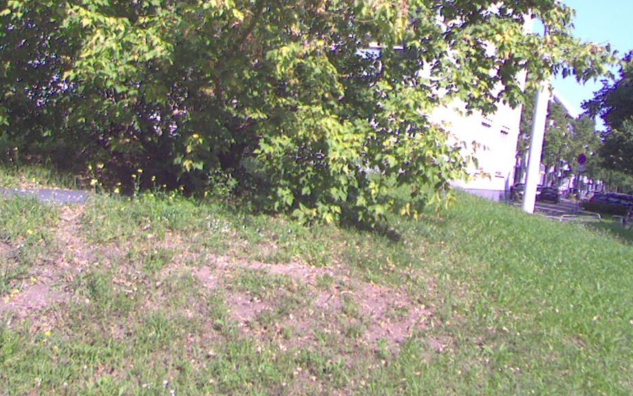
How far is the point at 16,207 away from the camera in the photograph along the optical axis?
4.79 meters

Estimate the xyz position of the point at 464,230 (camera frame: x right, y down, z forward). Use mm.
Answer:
(1705, 357, 8063)

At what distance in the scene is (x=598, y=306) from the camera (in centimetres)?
584

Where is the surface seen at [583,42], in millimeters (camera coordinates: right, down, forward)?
(2566, -1449, 6637)

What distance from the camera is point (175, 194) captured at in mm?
6115

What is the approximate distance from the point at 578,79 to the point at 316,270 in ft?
10.7

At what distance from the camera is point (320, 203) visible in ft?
25.1

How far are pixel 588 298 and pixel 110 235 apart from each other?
3.91m

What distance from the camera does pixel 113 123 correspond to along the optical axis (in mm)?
5994

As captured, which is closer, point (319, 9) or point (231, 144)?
point (319, 9)

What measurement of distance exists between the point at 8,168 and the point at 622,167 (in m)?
33.3

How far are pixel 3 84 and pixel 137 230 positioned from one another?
2951mm

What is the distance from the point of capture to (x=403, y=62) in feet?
25.0

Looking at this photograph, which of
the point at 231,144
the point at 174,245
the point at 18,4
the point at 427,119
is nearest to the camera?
the point at 174,245

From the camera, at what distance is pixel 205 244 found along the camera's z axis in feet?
17.0

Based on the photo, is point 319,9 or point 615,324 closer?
point 615,324

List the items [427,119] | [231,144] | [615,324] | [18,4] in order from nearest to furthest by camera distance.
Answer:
[615,324]
[18,4]
[427,119]
[231,144]

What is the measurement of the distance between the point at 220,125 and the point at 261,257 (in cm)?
233

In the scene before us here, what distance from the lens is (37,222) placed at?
476 centimetres

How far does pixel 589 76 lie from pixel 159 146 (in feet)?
14.5

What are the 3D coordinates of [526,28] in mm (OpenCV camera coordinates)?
(2338, -1837, 7680)

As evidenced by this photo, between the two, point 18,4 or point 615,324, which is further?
point 18,4

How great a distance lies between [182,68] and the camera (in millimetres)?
5549
